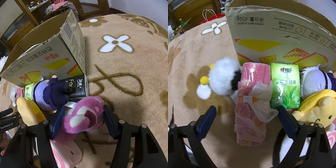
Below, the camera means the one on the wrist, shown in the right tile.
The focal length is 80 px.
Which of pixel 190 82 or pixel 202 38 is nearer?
pixel 190 82

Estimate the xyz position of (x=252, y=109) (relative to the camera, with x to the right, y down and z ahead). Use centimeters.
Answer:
(0.1, 3.3, 9.9)

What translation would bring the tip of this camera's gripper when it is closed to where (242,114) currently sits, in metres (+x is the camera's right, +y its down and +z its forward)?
(-0.004, 0.004, -0.031)

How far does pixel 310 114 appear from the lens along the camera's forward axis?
83 mm

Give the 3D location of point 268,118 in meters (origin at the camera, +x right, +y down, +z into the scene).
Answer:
(0.022, 0.044, 0.096)

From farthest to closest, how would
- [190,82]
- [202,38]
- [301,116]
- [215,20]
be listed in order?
[215,20] → [202,38] → [190,82] → [301,116]

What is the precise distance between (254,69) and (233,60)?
3.8 centimetres

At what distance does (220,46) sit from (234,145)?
0.220 meters

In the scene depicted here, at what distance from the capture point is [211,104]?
5.14 inches

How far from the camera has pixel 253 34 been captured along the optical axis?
75mm

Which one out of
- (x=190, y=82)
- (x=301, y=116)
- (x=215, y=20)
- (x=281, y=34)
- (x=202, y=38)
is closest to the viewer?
(x=281, y=34)

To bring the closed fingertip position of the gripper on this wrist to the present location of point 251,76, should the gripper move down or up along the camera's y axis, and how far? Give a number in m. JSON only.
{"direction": "up", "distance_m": 0.046}

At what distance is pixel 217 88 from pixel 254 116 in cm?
6.6

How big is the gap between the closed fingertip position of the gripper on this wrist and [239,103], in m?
0.028

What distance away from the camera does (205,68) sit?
0.151 meters

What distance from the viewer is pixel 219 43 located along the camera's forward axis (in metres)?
0.172

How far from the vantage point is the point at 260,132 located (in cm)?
9.7

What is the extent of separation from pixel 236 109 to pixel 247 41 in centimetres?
9.0

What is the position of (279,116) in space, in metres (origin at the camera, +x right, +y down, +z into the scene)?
(0.039, 0.044, 0.099)

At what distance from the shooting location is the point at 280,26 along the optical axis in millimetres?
60

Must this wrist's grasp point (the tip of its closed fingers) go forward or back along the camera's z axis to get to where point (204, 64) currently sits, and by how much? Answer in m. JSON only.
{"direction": "forward", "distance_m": 0.024}

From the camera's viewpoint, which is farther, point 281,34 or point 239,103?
point 239,103

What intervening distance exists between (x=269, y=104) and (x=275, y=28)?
94 millimetres

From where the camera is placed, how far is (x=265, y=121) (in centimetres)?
9.5

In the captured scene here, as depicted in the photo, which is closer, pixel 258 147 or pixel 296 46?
pixel 296 46

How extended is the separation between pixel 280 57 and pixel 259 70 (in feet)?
0.140

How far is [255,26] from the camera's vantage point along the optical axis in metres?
0.064
